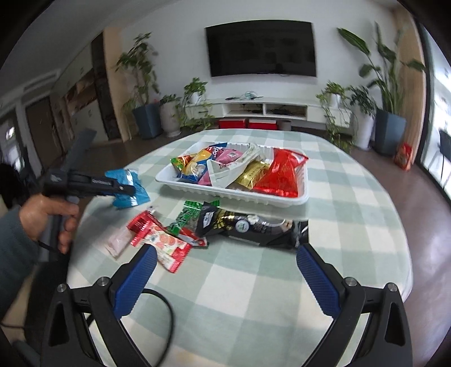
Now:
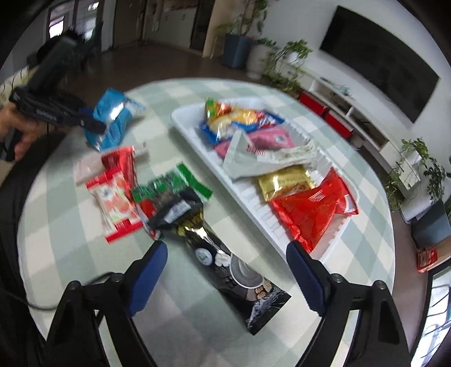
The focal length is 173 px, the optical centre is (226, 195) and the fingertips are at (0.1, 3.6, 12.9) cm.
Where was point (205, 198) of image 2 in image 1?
[217, 206]
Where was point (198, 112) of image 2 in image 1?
[171, 170]
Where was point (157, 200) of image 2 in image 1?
[189, 225]
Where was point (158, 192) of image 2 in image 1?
[186, 220]
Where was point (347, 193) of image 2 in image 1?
[292, 152]
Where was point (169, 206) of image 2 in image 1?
[200, 220]
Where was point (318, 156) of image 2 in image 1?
[262, 149]
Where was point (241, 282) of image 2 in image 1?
[273, 224]
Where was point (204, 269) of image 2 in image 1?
[247, 239]
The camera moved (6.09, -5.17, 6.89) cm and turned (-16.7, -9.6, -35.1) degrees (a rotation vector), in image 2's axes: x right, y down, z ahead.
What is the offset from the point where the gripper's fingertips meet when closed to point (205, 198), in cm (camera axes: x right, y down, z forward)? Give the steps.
In image 1: (217, 206)
Lens distortion: small
Without the rotation = (217, 206) rotated by (16.7, 9.6, 35.1) degrees = (255, 159)
Shift in x = 255 - 205 = 50 px
Pixels from centre = 255 - 226 = 29 px
Depth = (focal length · move right - pixels from centre · move ahead) / shift = (173 · 6.09 - 29 · 6.89) / 50 = (1053.57 - 199.81) / 50 = 853.76 / 50 = 17.1 cm
Right of the camera = (x - centre x) · depth / focal length = (205 - 226) · 17.1 / 173 = -2.1 cm
Down from the camera = (y - centre y) · depth / focal length = (198 - 195) · 17.1 / 173 = 0.3 cm
From the fingertips = (right, down, depth) - fingertips = (-2.1, 0.3, 17.1) - (0.1, 3.6, 12.9) = (-2.2, -3.3, 4.2) cm
If I closed now, would that point be between the fingertips? no
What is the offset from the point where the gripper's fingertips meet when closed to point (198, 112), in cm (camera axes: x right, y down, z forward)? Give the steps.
In image 1: (171, 170)
Lens distortion: small
Without the rotation = (171, 170) rotated by (16.7, 9.6, 35.1) degrees = (238, 98)
Shift in x = 238 - 198 = 40 px
Pixels from centre = 238 - 226 = 12 px
Depth = (focal length · move right - pixels from centre · move ahead) / shift = (173 · 6.09 - 12 · 6.89) / 40 = (1053.57 - 82.68) / 40 = 970.89 / 40 = 24.3 cm
Right of the camera ≈ -4.2 cm
Down from the camera ≈ -12.9 cm
From the fingertips = (right, down, depth) - fingertips = (-4.2, -12.9, 24.3) - (0.1, 3.6, 12.9) = (-4.3, -16.5, 11.4) cm
If I closed now, would that point be between the fingertips? no
